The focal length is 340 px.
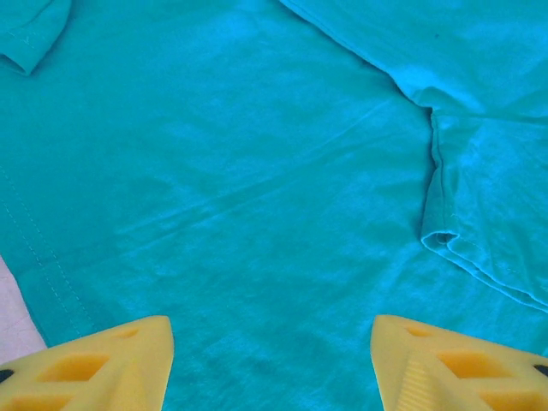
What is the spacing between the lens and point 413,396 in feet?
0.224

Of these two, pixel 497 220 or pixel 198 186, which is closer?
pixel 198 186

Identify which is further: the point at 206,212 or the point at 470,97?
the point at 470,97

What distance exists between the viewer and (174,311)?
154mm

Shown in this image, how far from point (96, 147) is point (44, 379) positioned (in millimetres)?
118

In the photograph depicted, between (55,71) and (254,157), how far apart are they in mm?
104

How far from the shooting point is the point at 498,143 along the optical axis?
0.708 feet

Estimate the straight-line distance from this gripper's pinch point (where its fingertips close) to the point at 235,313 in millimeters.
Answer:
72

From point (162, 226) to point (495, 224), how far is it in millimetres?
195

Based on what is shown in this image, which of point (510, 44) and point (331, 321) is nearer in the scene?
point (331, 321)

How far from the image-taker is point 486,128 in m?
0.216

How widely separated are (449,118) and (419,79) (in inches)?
1.23

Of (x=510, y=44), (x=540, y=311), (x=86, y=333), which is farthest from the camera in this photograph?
(x=510, y=44)

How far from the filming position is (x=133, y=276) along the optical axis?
0.152m

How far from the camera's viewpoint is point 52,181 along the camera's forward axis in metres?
0.149

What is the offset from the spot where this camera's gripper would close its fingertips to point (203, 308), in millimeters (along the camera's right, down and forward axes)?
(-32, 13, 65)

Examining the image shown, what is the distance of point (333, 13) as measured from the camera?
0.205 metres

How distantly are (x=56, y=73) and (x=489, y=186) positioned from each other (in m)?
0.250

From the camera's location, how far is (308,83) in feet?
0.630

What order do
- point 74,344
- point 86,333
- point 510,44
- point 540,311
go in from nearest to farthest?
point 74,344 → point 86,333 → point 540,311 → point 510,44

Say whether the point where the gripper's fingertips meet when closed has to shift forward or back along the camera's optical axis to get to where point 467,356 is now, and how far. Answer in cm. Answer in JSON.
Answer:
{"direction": "back", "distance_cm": 2.3}

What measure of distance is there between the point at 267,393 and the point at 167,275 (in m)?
0.073

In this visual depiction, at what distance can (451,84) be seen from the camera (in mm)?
217

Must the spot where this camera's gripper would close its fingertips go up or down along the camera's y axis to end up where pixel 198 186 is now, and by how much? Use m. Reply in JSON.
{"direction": "up", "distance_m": 0.045}

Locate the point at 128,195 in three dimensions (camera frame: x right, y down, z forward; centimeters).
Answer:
(-6.6, -0.5, 15.6)

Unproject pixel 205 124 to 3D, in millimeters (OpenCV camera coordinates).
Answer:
(-33, -42, 172)

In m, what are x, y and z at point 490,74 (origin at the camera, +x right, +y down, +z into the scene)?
(0.151, -0.091, 0.228)
